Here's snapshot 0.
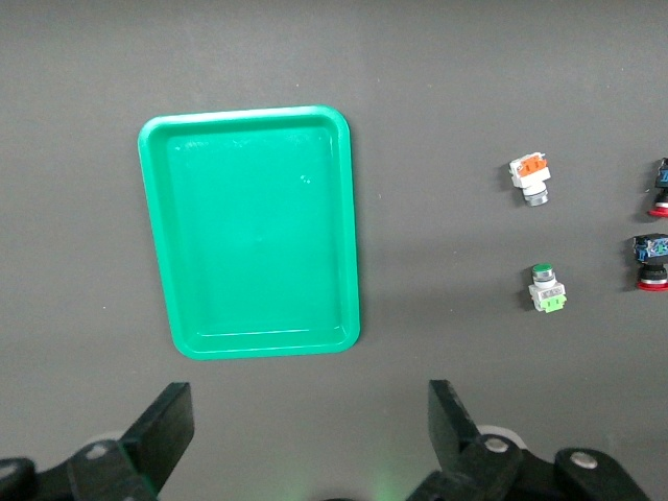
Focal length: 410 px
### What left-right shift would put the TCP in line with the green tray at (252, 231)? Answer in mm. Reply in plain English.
The left/right displacement of the green tray at (252, 231) relative to the tool tip is 107 mm to the left.

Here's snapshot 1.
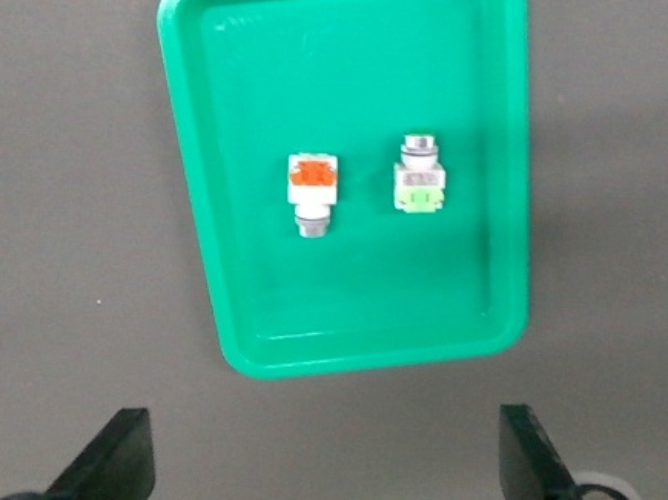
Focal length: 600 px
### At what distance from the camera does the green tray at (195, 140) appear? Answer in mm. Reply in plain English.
The camera is separated from the green tray at (195, 140) by 448 mm.

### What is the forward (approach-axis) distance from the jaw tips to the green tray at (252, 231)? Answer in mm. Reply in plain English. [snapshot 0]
The forward offset of the green tray at (252, 231) from the gripper's fingertips along the tool axis is 397 mm.

